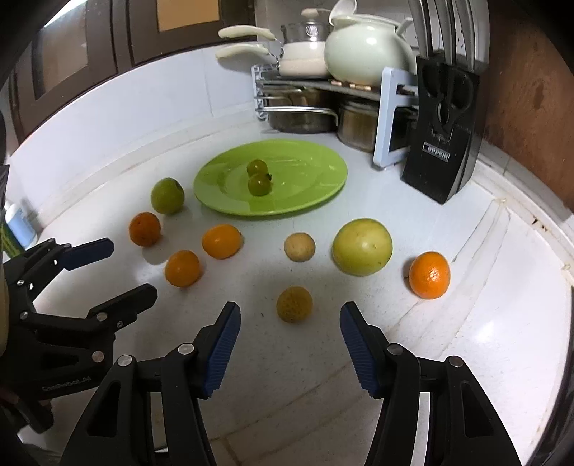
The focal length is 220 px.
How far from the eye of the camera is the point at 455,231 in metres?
0.225

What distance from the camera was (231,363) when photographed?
14.2 cm

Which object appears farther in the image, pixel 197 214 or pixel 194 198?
pixel 194 198

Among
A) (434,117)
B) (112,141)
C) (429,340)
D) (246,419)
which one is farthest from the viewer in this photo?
(112,141)

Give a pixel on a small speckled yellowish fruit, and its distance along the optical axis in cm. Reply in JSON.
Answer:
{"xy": [294, 304], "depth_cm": 15.4}

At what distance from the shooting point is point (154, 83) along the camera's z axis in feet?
1.099

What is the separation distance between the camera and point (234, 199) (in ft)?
0.863

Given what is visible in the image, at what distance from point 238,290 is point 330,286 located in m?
0.080

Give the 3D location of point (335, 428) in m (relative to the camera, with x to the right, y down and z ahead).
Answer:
(0.030, 0.120, 0.106)

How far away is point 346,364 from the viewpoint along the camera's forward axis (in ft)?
0.455

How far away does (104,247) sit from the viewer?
0.145m

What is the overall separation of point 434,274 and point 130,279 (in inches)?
11.62

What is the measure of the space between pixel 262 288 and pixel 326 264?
62mm

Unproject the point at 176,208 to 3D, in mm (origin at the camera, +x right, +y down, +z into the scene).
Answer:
(-148, -50, 260)

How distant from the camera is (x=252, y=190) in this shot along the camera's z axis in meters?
0.267

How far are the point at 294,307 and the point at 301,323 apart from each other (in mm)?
20

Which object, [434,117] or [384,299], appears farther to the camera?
[434,117]

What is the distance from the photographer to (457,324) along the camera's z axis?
146 mm
